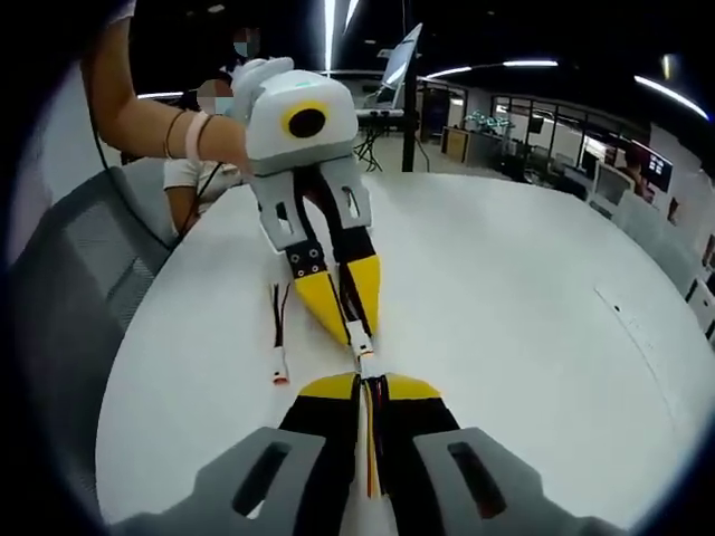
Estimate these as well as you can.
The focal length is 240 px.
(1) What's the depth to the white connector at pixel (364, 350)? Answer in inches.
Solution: Roughly 5.7 inches from the viewpoint.
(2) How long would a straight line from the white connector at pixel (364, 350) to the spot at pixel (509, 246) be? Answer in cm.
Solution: Straight line: 25.3 centimeters.
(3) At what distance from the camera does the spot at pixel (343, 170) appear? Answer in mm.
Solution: About 160 millimeters.
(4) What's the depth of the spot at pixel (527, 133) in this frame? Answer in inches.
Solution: Approximately 134.3 inches.
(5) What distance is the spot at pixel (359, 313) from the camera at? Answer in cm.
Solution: It's about 16.5 centimeters away.
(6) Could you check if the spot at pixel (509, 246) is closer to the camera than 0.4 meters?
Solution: yes
